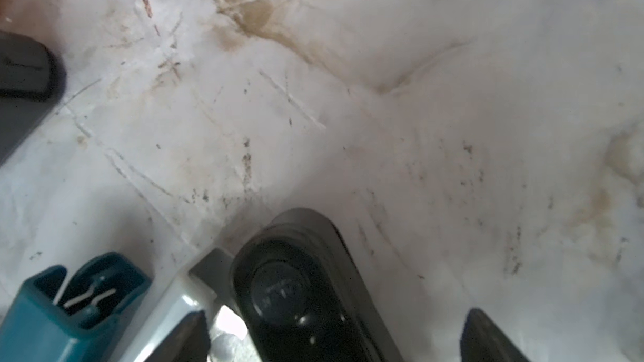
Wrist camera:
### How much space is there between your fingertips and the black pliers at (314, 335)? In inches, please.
The fingertips are 0.3 in from the black pliers at (314, 335).

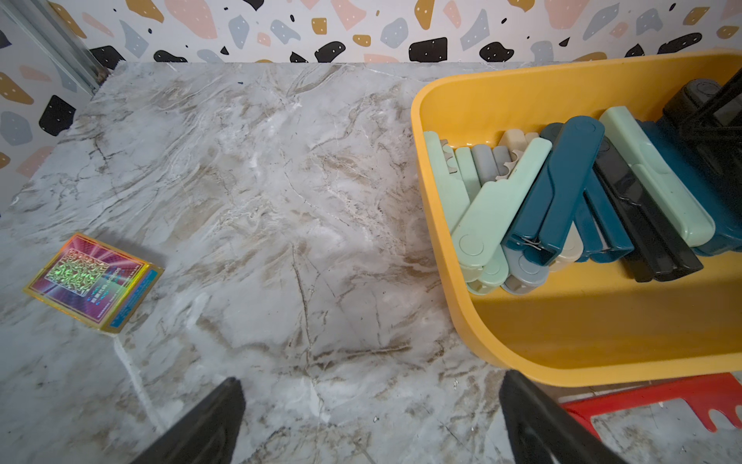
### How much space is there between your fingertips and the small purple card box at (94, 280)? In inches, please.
The fingertips are 10.6 in from the small purple card box at (94, 280).

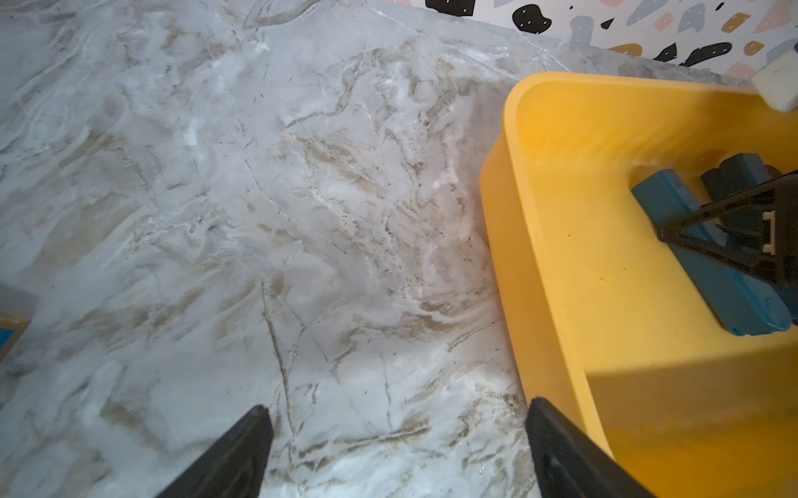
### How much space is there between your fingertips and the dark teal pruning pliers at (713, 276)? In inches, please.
The fingertips are 11.2 in from the dark teal pruning pliers at (713, 276).

